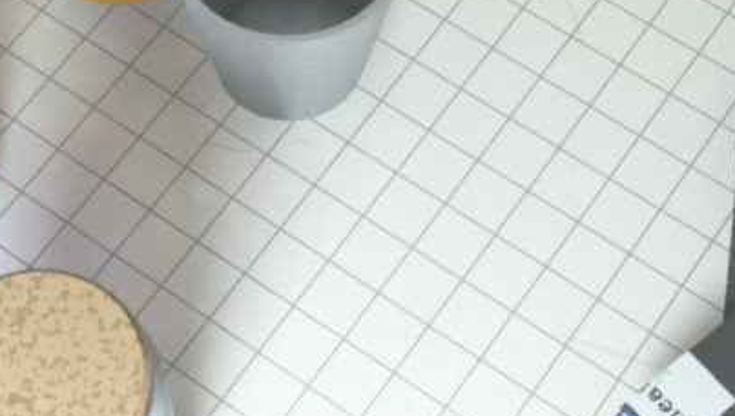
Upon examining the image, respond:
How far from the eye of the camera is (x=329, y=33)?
1.946 feet

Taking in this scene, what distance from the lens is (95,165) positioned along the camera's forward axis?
0.66m

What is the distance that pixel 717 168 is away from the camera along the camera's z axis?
2.196ft

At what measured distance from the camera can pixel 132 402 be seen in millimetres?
486

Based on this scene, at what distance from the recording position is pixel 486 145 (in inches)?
26.39

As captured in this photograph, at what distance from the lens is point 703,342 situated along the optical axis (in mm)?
604
